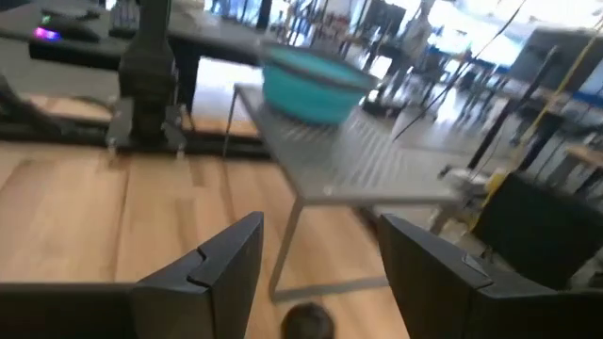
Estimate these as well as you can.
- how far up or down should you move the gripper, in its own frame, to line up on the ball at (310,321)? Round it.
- Down by 19 centimetres
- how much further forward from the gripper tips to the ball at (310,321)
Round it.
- About 13 centimetres
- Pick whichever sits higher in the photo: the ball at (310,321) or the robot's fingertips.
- The robot's fingertips
